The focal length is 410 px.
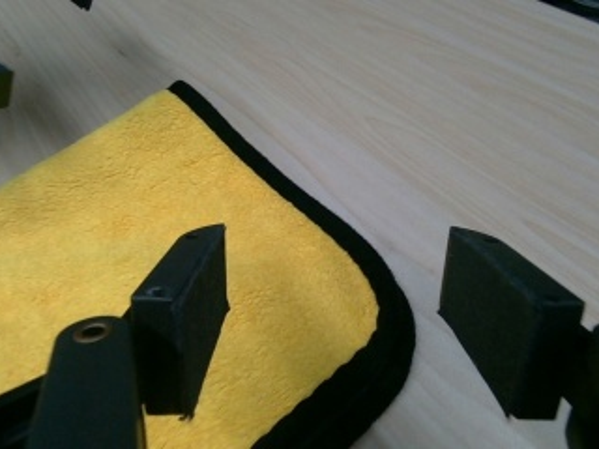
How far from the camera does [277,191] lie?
0.194 meters

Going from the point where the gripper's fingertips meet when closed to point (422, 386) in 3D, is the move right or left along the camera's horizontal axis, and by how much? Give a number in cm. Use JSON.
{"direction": "right", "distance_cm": 3.7}

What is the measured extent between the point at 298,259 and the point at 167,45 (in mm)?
202

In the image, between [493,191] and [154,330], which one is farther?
[493,191]

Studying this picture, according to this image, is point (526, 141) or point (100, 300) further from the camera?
point (526, 141)

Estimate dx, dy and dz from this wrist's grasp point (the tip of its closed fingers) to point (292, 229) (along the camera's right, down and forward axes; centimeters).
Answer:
(-1.0, -0.6, 6.9)

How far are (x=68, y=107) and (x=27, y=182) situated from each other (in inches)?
3.20

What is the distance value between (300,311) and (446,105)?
153mm

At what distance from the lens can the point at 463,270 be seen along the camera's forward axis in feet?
0.306

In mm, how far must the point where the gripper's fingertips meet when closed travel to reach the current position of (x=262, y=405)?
64

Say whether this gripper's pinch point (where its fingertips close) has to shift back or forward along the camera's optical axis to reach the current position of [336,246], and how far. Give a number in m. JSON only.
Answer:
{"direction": "forward", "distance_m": 0.062}

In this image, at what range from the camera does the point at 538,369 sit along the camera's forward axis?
0.233ft

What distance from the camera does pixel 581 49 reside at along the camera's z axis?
0.260m

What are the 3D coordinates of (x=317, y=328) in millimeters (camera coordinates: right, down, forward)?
(7, 40, 155)

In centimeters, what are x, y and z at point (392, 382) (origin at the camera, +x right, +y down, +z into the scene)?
(3.3, 5.7, 14.6)

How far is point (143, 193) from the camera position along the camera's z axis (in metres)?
0.195

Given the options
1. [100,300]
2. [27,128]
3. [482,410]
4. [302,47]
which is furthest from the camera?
[302,47]

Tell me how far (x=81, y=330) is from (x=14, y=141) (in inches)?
8.81

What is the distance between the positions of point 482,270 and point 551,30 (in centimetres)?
26.8

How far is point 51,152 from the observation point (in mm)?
228

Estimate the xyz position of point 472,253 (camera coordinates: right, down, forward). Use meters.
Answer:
(0.038, 0.006, 0.089)

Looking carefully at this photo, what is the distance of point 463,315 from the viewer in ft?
0.307

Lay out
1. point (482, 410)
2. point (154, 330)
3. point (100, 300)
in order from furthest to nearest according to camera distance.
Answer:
point (100, 300) > point (482, 410) > point (154, 330)

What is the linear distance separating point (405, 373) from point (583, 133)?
0.546ft

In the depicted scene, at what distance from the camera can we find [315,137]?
225 millimetres

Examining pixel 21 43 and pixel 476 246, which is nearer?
pixel 476 246

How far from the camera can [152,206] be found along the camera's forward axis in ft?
0.629
